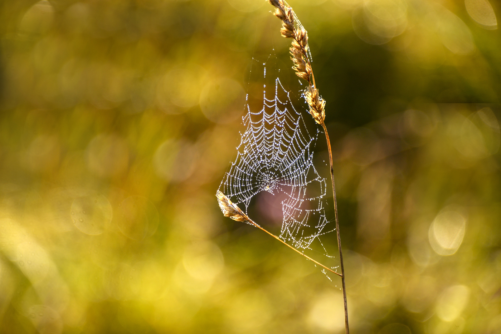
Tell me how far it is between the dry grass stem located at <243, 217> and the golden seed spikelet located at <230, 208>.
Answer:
0.7 cm or so.
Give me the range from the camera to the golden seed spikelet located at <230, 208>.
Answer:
The depth is 15.6 cm.
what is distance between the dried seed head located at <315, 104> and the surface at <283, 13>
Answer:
Best guess: 3.9 cm.
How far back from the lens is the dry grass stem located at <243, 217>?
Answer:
15.7 cm, roughly.
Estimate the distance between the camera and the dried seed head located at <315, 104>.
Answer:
It's roughly 15.3 cm from the lens.
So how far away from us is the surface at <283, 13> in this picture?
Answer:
Roughly 14.5 cm from the viewpoint.
